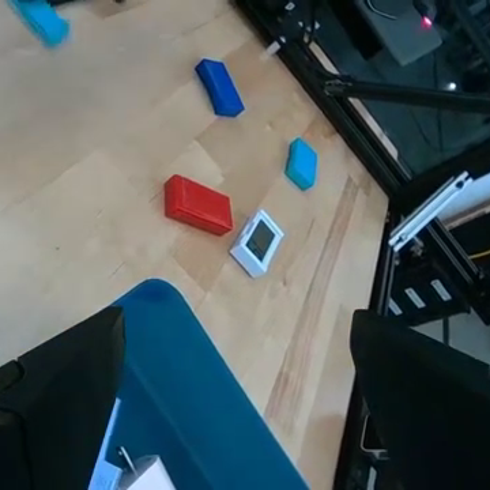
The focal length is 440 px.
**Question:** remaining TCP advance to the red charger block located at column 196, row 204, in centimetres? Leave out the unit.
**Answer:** 26.2

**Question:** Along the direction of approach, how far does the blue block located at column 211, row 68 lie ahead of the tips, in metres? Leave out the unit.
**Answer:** 0.418

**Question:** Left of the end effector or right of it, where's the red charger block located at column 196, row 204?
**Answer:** left

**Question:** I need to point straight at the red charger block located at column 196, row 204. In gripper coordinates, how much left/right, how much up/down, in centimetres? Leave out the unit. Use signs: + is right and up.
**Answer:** [-1.1, -3.5]

